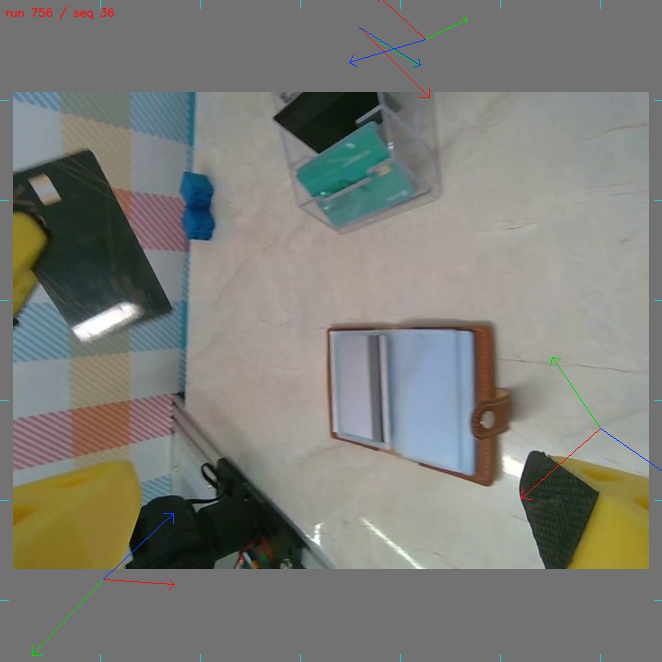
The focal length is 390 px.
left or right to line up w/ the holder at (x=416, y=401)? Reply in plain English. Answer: In the photo, the holder at (x=416, y=401) is found to the right of the gripper.
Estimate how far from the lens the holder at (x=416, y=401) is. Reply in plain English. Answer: From the lens, the holder at (x=416, y=401) is about 28.4 cm away.
